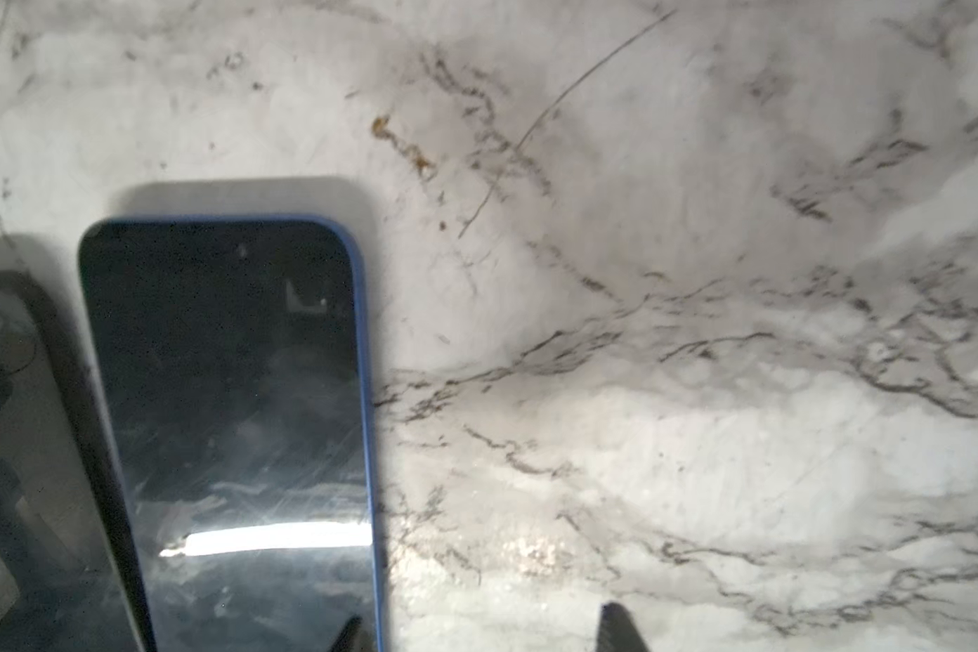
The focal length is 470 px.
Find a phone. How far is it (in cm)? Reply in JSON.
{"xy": [226, 304], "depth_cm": 11.9}
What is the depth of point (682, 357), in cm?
12.7
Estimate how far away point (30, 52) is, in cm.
11.5
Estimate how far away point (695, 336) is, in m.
0.125
